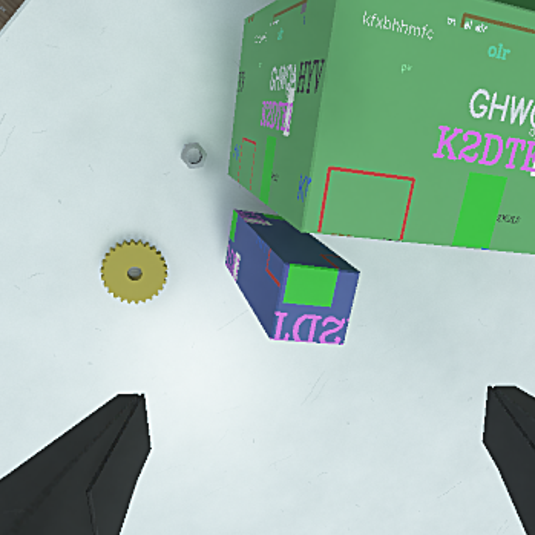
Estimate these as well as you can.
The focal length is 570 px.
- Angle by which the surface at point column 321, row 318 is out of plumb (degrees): 90
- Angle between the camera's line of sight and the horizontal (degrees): 69
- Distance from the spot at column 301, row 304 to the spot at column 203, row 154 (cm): 12.7
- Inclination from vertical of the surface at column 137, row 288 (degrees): 89
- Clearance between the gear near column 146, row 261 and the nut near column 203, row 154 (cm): 4.9
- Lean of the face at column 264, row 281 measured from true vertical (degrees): 0
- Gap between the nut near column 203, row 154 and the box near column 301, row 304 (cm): 3.1
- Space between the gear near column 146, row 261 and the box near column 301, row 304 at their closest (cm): 3.5
